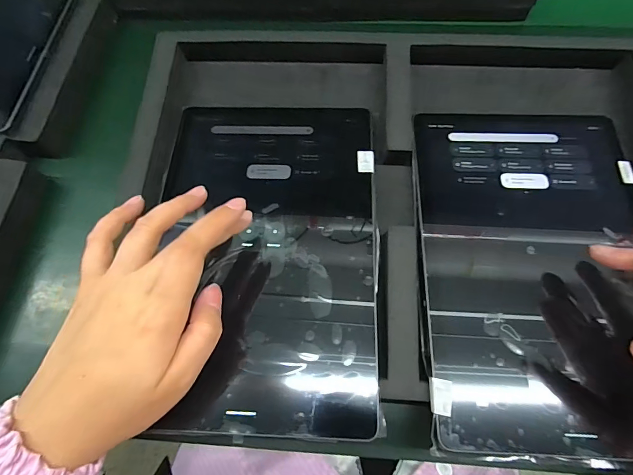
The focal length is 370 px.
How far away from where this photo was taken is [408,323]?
0.249m

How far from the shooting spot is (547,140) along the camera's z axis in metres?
0.300

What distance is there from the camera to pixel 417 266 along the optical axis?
0.259 metres

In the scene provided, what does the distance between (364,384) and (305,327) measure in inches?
2.03

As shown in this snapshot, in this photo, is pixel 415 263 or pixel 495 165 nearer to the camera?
pixel 415 263

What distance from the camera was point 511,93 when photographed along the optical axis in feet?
1.079

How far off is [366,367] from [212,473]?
0.260 meters

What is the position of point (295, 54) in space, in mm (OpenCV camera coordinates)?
(-22, -190, 382)

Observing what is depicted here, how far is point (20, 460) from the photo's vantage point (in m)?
0.170

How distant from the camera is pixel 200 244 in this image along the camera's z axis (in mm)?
195

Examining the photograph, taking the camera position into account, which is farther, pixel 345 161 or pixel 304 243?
pixel 345 161

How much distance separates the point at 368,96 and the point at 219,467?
1.300 feet

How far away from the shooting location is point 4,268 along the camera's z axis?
295 mm

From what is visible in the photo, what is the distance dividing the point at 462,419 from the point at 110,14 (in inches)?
19.02

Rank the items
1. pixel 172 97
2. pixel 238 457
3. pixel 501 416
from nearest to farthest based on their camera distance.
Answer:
pixel 501 416 < pixel 172 97 < pixel 238 457

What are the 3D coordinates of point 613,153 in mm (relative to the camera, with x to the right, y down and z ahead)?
(237, -67, 293)

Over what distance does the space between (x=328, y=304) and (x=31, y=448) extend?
0.170 meters

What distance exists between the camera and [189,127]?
0.318 metres

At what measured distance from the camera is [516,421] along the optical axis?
0.220m

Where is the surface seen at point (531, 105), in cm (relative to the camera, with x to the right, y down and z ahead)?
(18.9, -11.6, 32.3)

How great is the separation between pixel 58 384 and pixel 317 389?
138 millimetres

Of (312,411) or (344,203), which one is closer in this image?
(312,411)

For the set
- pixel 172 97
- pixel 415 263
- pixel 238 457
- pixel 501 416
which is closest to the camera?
pixel 501 416
